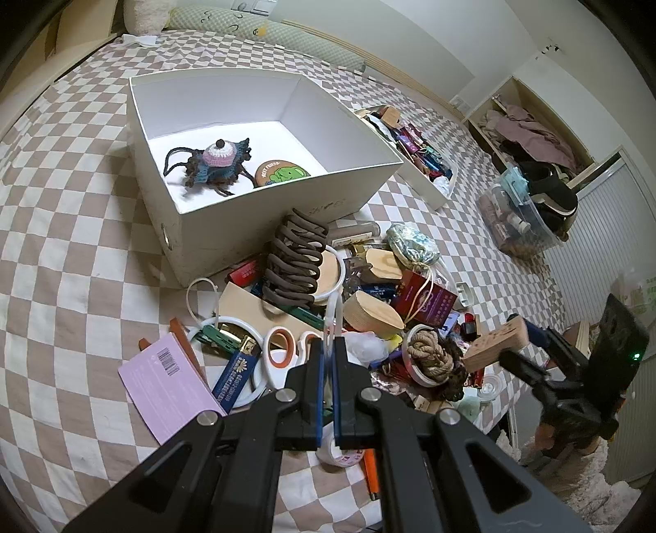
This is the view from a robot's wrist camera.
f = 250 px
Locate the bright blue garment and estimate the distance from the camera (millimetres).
not found
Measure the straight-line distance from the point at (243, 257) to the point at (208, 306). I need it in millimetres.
65
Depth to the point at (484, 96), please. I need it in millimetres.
1076
